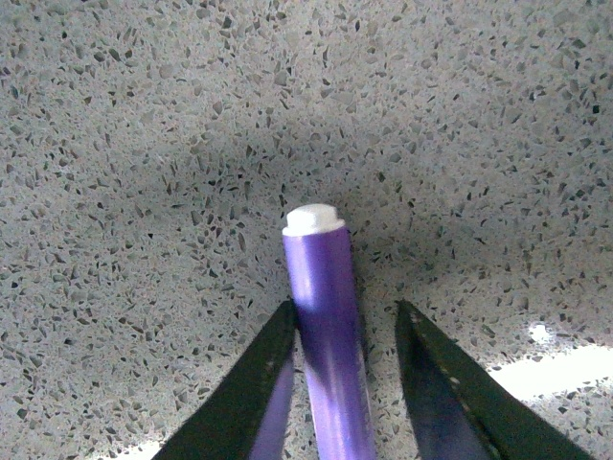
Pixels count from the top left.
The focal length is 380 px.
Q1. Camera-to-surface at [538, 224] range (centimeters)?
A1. It's roughly 10 cm from the lens.

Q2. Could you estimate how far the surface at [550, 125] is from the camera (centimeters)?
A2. Somewhere near 9 cm.

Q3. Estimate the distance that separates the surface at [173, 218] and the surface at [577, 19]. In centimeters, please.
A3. They're about 11 cm apart.

